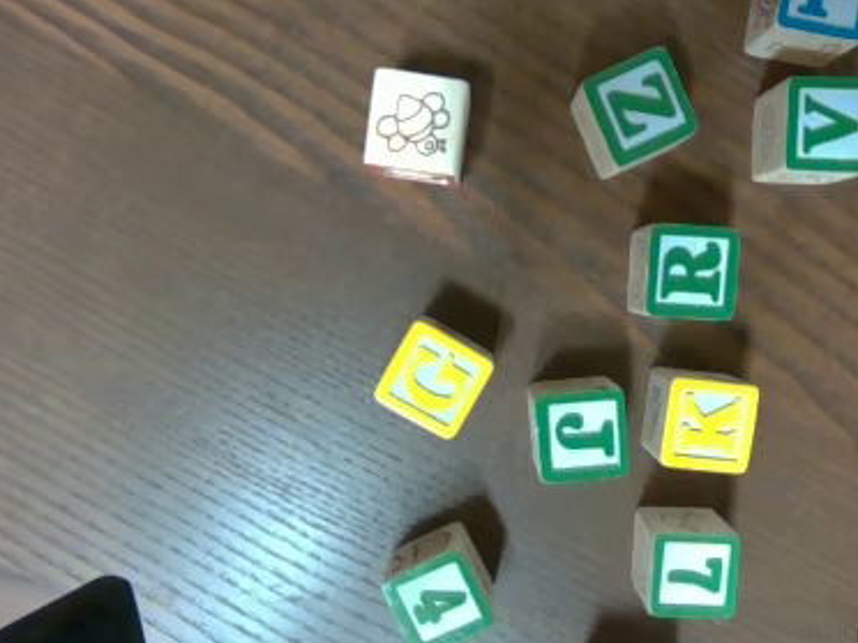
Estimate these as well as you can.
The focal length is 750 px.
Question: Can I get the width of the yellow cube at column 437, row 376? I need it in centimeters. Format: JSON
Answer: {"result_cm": 2.9}

